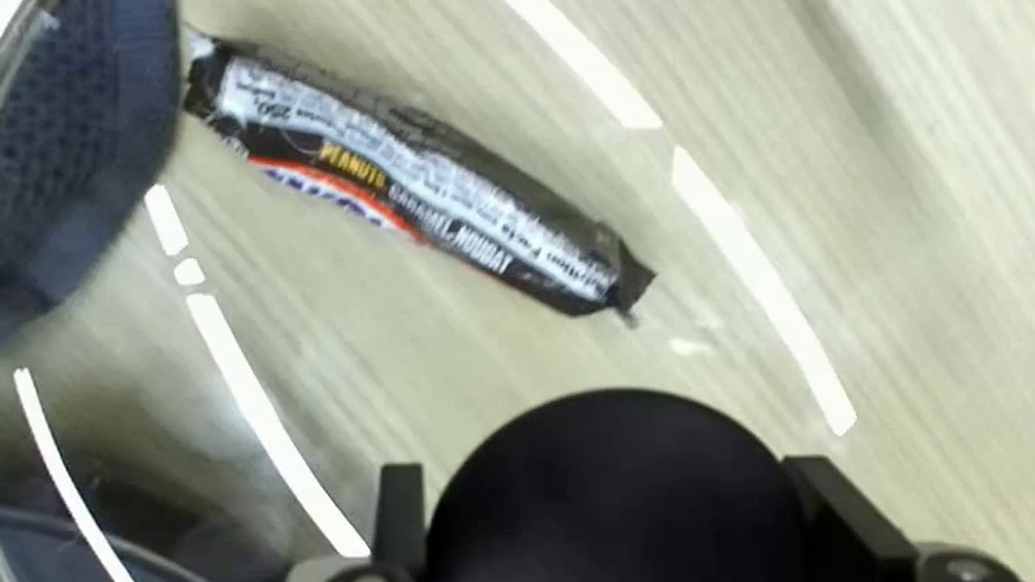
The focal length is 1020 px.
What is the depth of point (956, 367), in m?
0.31
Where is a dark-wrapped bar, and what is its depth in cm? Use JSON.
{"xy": [424, 182], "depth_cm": 26.7}
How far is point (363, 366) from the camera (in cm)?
31.7
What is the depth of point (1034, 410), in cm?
31.0
